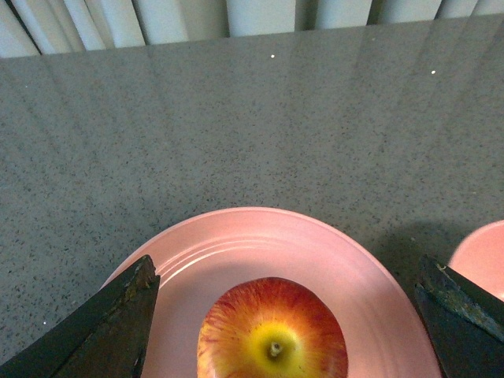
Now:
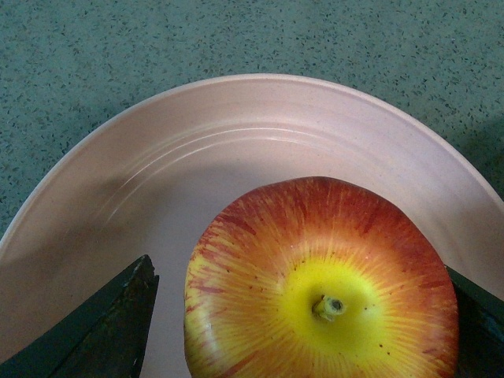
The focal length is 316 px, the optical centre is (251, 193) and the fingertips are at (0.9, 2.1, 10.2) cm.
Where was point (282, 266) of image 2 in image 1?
[249, 327]
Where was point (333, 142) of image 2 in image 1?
[294, 249]
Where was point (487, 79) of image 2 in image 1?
[400, 197]
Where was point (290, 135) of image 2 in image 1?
[266, 245]
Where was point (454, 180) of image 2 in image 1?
[371, 273]
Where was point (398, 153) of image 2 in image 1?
[336, 255]
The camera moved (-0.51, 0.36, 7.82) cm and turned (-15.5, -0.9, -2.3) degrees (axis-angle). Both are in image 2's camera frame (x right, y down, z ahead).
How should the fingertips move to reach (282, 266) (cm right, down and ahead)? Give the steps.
Same point in image 1: (249, 327)
Lens distortion: small
With the camera's turn undone = (249, 327) rotated by (15.5, 0.9, 2.3) degrees = (251, 234)
Parallax in y = 234 - 266 = -32 px
Pixels from centre = 234 - 193 = 41 px
Depth = (focal length * move down - pixels from centre * move ahead) / parallax = (316 * 0.36 - 41 * 7.82) / (-32) = (113.76 - 320.62) / (-32) = -206.86 / (-32) = 6.5 cm
Right of the camera = (x - centre x) * depth / focal length = (282 - 251) * 6.5 / 316 = 0.6 cm
Down from the camera = (y - centre y) * depth / focal length = (266 - 193) * 6.5 / 316 = 1.5 cm
Offset = (right, down, depth) - fingertips = (0.6, 1.5, 6.5) - (0.9, 2.1, 10.2) = (-0.3, -0.6, -3.7) cm
Would the fingertips close on that exact spot? no
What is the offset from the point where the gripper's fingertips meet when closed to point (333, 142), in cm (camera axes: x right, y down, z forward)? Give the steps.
Same point in image 1: (294, 249)
Lens distortion: small
With the camera's turn undone = (294, 249) rotated by (15.5, 0.9, 2.3) degrees = (298, 165)
Parallax in x = 298 - 333 = -35 px
Pixels from centre = 298 - 251 = 47 px
Depth = (focal length * move right - pixels from centre * move ahead) / parallax = (316 * (-0.51) - 47 * 7.82) / (-35) = (-161.16 - 367.54) / (-35) = -528.7 / (-35) = 15.1 cm
Right of the camera = (x - centre x) * depth / focal length = (333 - 251) * 15.1 / 316 = 3.9 cm
Down from the camera = (y - centre y) * depth / focal length = (142 - 193) * 15.1 / 316 = -2.4 cm
Offset = (right, down, depth) - fingertips = (3.9, -2.4, 15.1) - (0.9, 2.1, 10.2) = (3.0, -4.5, 4.9) cm
Would the fingertips close on that exact spot? no
